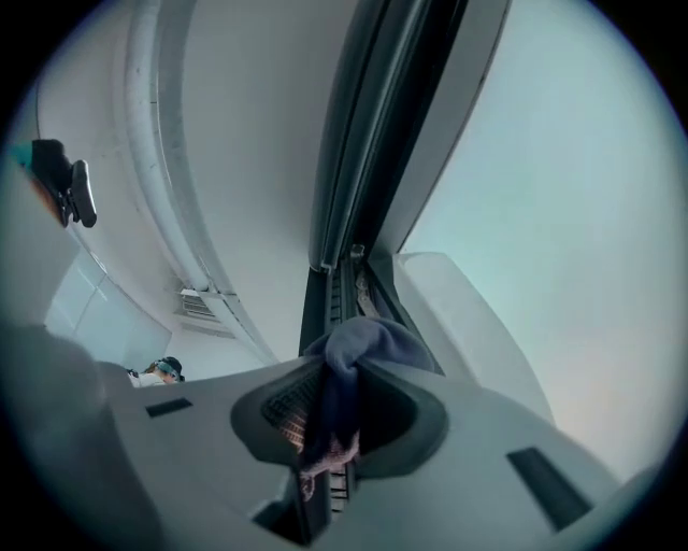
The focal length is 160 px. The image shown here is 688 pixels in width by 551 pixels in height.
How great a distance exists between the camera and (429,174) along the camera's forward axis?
0.428 ft

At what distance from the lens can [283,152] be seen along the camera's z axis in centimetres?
19.8

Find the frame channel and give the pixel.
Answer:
(339, 291)

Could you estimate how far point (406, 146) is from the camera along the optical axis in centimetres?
10.8

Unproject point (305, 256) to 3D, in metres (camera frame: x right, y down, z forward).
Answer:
(-0.090, -0.042, 0.354)

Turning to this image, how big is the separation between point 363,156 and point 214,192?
29.2cm

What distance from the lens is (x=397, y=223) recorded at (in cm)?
16.7

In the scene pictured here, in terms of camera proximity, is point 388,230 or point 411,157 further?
point 388,230

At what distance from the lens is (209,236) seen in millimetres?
298

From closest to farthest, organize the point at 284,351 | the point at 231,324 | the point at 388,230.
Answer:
1. the point at 388,230
2. the point at 284,351
3. the point at 231,324

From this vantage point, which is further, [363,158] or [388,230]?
[388,230]

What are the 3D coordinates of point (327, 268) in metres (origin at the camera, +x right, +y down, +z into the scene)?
(-0.023, -0.009, 0.199)

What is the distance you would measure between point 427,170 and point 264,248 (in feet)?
1.08

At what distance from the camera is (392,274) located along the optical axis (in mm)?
208

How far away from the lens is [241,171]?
211 millimetres

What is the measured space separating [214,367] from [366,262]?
3.93 m

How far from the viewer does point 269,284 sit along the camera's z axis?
1.399 ft

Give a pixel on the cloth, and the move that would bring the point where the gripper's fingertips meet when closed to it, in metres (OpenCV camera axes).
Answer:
(348, 354), offset (0.009, -0.001, -0.006)

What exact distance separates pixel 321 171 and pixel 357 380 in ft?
0.52
